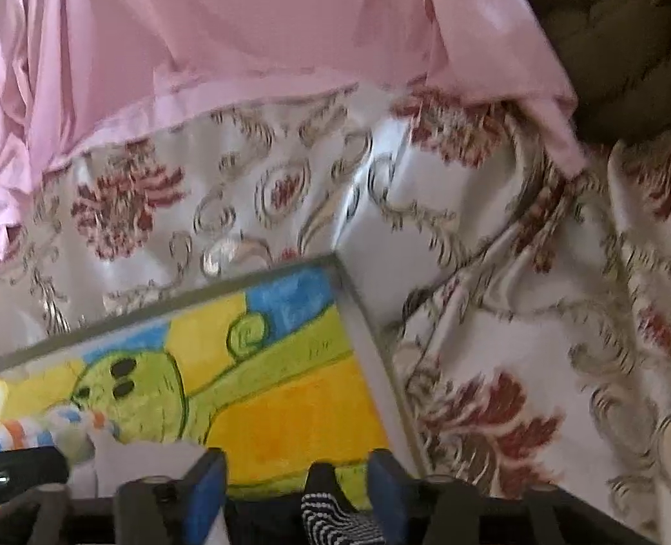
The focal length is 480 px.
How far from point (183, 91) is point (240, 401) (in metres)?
0.45

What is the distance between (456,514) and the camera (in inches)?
3.01

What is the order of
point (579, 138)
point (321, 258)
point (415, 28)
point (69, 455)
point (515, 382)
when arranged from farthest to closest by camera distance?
point (415, 28), point (579, 138), point (321, 258), point (515, 382), point (69, 455)

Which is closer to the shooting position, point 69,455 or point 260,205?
point 69,455

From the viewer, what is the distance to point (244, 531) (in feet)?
0.68

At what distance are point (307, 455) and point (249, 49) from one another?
0.70 metres

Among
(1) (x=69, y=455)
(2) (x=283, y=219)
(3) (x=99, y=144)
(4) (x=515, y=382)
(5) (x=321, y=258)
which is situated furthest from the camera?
(3) (x=99, y=144)

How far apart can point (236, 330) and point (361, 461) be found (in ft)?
0.50

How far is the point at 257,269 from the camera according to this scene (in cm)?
39.8

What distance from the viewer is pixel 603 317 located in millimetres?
319

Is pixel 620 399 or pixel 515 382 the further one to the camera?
pixel 515 382

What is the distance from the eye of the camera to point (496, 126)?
1.550 ft

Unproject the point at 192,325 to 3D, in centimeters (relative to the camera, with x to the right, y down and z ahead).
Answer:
(-11.5, 4.1, 37.1)

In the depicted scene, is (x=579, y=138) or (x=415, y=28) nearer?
(x=579, y=138)

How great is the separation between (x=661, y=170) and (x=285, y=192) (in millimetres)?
367

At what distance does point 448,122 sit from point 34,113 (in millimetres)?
718

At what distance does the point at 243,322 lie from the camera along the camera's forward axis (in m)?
0.36

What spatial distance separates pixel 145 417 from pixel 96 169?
37.4cm

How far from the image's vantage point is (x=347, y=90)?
544 mm

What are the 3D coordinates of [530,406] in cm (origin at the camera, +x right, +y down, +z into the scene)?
(12.1, 7.8, 26.8)

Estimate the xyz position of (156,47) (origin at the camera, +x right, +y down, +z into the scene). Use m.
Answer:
(-0.297, -0.401, 0.725)

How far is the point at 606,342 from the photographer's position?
0.30 metres

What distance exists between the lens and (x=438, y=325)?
0.34 metres
